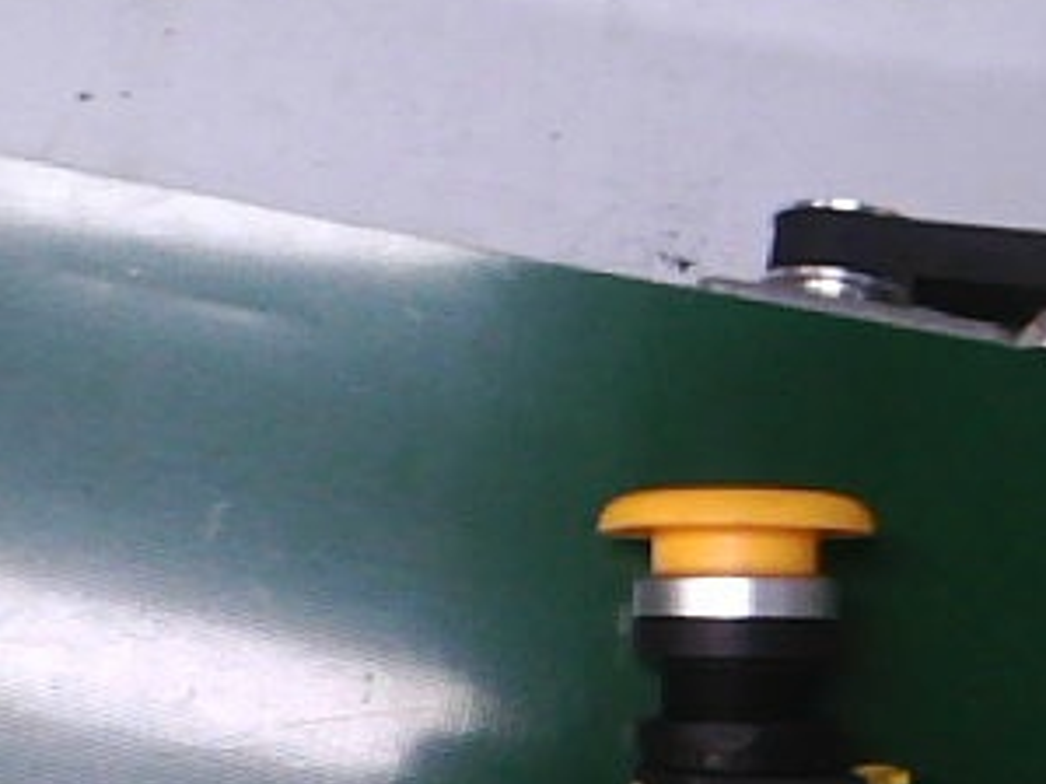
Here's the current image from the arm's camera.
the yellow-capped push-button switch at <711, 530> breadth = 0.5 inches
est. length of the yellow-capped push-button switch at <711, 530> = 1.6 inches
